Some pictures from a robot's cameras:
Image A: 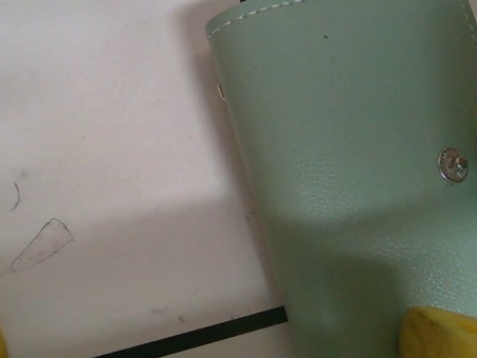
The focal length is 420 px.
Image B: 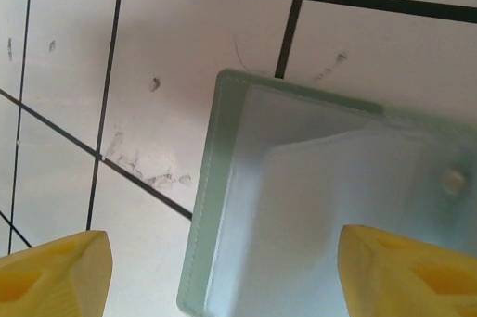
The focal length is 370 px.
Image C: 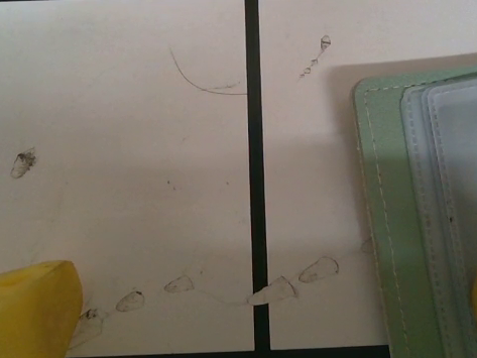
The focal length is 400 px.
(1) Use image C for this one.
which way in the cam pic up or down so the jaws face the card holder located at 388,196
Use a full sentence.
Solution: In the camera picture, the jaws need to travel toward the card holder located at 388,196 by going up.
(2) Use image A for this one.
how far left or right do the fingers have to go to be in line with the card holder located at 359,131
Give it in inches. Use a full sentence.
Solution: Taken left-right from the claw, the card holder located at 359,131 is located 1.5 in to the right.
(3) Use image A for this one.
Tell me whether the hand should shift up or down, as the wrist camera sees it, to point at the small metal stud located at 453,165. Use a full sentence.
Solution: For pointing at the small metal stud located at 453,165, the required shift in the wrist image is up.
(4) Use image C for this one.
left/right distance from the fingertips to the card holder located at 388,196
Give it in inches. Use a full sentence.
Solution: The TCP must translate sideways to align with the card holder located at 388,196, by 1.2 in to the right.
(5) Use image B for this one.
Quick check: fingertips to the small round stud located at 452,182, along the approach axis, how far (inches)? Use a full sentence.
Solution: The small round stud located at 452,182 lies ahead of the gripper tips, along the gripper axis, by 0.5 in.
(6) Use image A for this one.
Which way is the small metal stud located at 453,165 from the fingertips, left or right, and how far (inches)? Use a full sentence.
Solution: Measured left/right from the fingertips, the small metal stud located at 453,165 sits 2.5 in to the right.
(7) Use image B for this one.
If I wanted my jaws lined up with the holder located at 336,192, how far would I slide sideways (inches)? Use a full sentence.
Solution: The sideways correction needed to align the end effector with the holder located at 336,192 is 1.5 in to the right.
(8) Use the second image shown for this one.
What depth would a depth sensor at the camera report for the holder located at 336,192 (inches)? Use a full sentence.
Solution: Looking through the camera, the holder located at 336,192 is about 4.7 in away.
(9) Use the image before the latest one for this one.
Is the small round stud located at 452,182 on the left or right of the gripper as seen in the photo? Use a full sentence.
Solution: To bring the tool in line with the small round stud located at 452,182, nudge it right.
